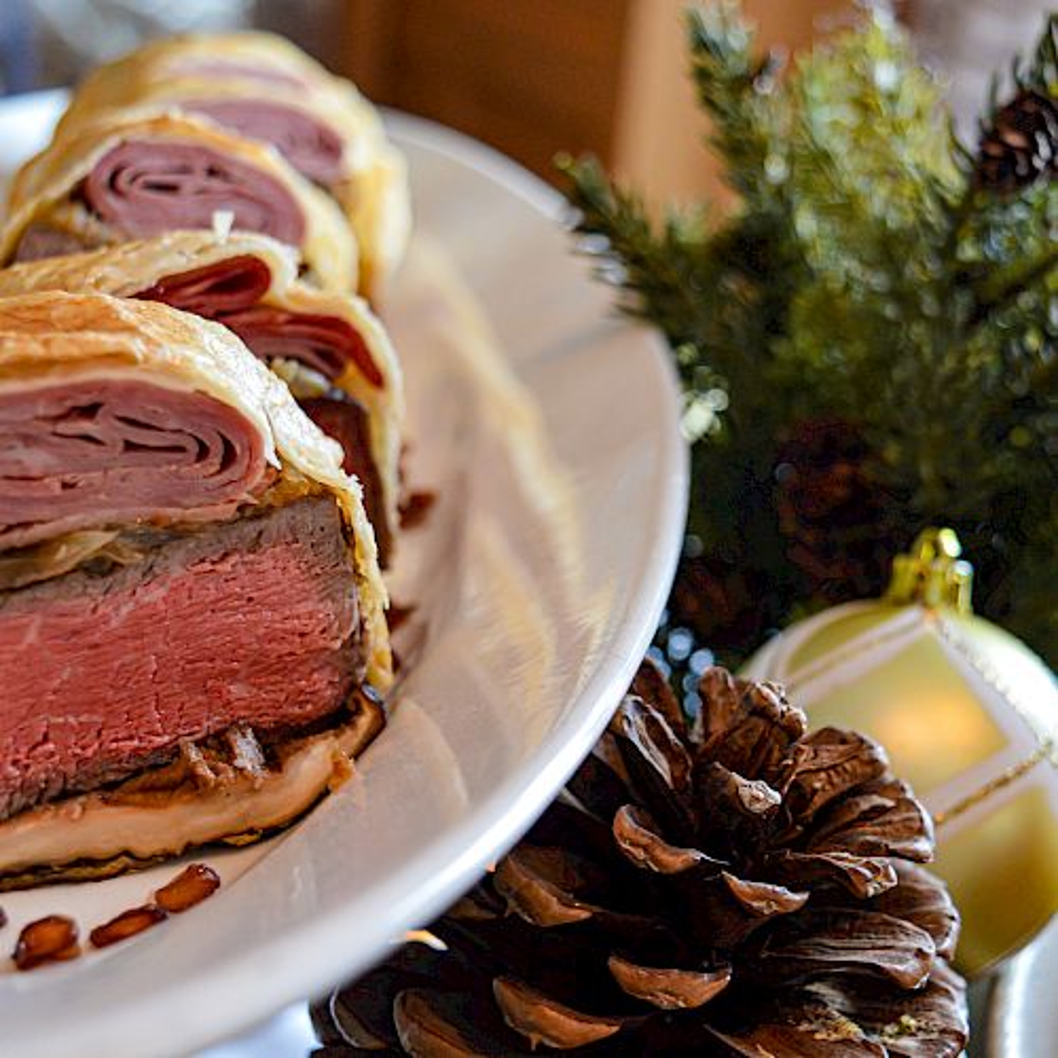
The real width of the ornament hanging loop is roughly 0.4 inches.
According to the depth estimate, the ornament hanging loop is 13.0 inches from the camera.
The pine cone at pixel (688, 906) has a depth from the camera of 11.6 inches.
